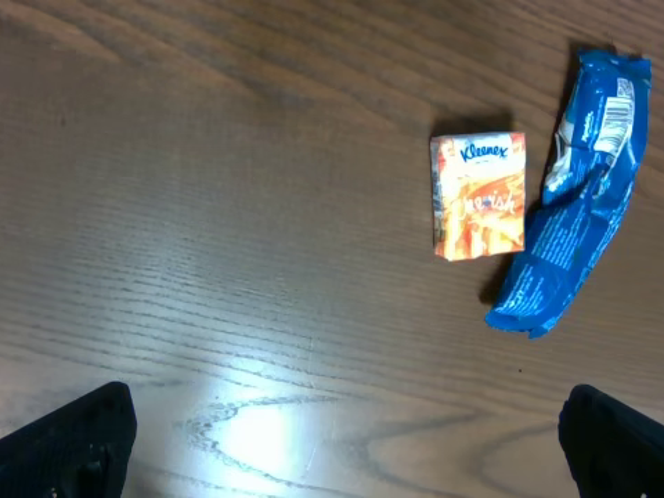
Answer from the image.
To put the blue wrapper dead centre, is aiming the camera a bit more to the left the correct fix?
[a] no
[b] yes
a
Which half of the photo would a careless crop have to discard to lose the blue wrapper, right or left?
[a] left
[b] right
b
